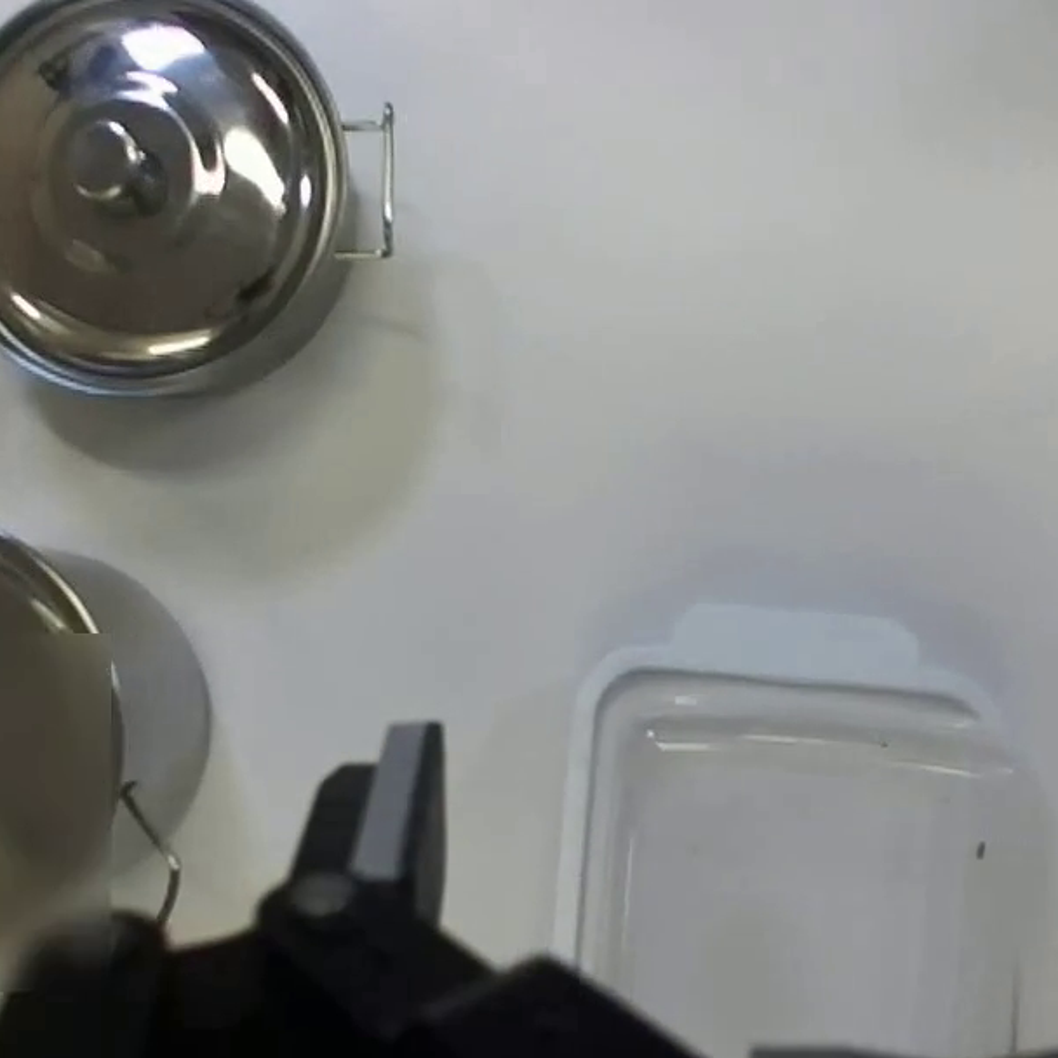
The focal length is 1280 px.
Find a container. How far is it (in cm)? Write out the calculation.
Position in the image: (790, 870)
Opposite edges: (563, 818), (1044, 866)
Size in the image = √((1044 - 563)² + (866 - 818)²) = 483 px
Physical size ≈ 11.5 cm
Depth = focal length · physical size / size in the image = 1280 · 11.5 / 483 = 30.5 cm
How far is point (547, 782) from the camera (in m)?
0.316
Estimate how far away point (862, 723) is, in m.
0.306
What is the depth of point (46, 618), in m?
0.263
